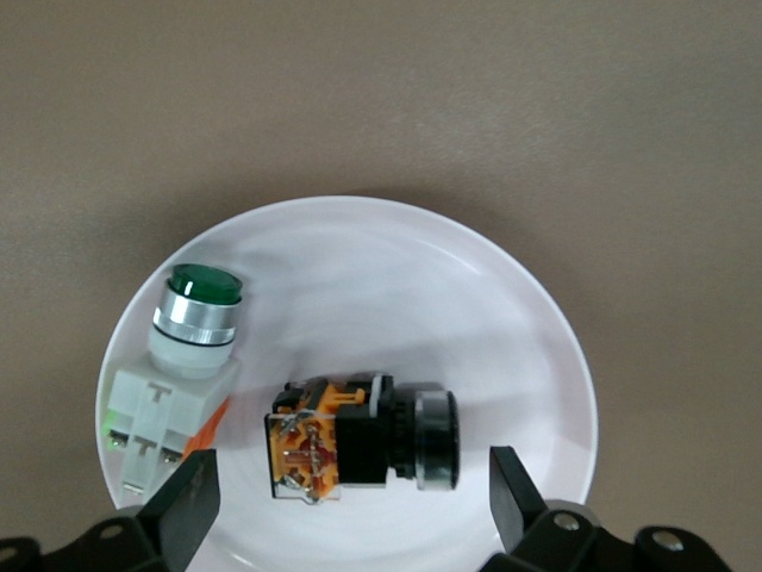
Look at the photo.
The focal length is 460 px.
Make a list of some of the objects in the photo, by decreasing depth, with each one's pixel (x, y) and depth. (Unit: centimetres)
white plate: [333, 284], 17.2 cm
green push button switch: [198, 283], 14.9 cm

